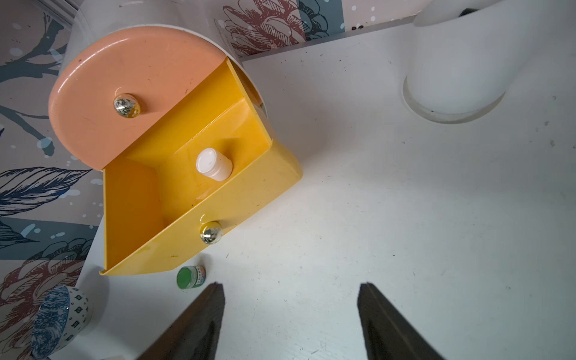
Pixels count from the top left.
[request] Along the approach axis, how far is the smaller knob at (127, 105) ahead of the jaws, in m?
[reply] 0.151 m.
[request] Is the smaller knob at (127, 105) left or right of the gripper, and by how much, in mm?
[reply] Left: 167 mm.
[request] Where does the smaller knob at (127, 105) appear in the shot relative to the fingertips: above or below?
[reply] Above.
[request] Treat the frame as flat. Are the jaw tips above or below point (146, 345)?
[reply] Above.
